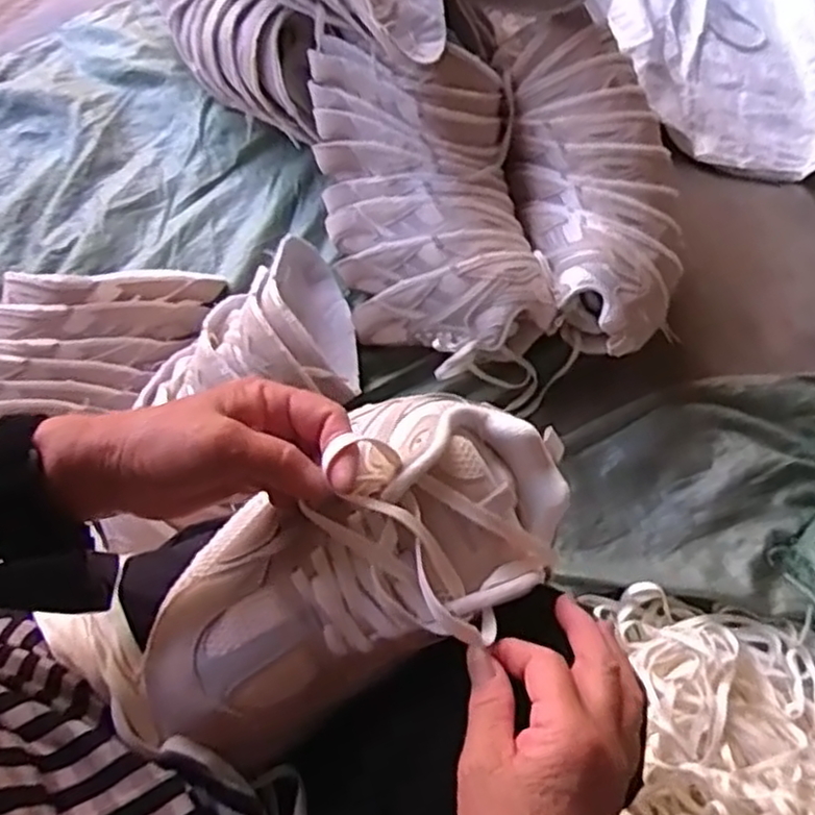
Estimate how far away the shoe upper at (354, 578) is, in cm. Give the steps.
Edges: (164, 736), (531, 423)
Actual size ≈ 25.9 cm
Apparent size = √((531 - 164)² + (736 - 423)²) = 482 px
Focal length ≈ 770 px
Depth = focal length · actual size / apparent size = 770 · 25.9 / 482 = 41.4 cm
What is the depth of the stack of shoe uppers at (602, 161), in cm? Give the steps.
Edges: (537, 20), (635, 350)
Actual size ≈ 38.7 cm
Apparent size = √((635 - 537)² + (350 - 20)²) = 344 px
Depth = focal length · actual size / apparent size = 770 · 38.7 / 344 = 86.6 cm
